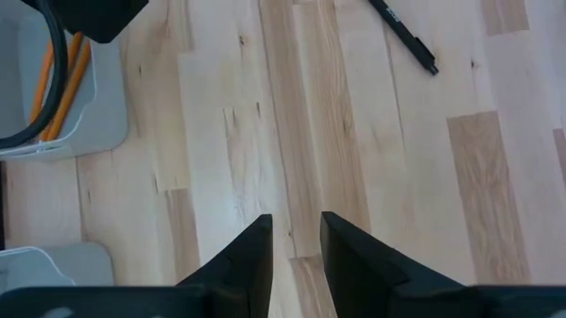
Operator: If the camera image is displayed rotated a half-turn, which side, right or left, would the thin orange wooden pencil at pixel (x=73, y=84) be on relative to the black pen at pixel (x=420, y=51)?
[1] right
[2] left
Robot: 1
Operator: Spin the picture a full turn in its own plane. Which side of the black pen at pixel (x=420, y=51) is the thin orange wooden pencil at pixel (x=73, y=84) on then, left or right?
[1] right
[2] left
Robot: 2
